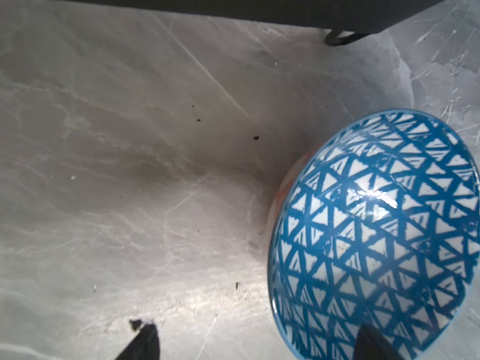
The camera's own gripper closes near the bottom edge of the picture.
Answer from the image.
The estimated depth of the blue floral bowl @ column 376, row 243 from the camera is 17 cm.
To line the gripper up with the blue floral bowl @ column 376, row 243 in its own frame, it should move 7 cm to the right and 2 cm down.
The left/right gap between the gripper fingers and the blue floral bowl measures 7 cm to the right.
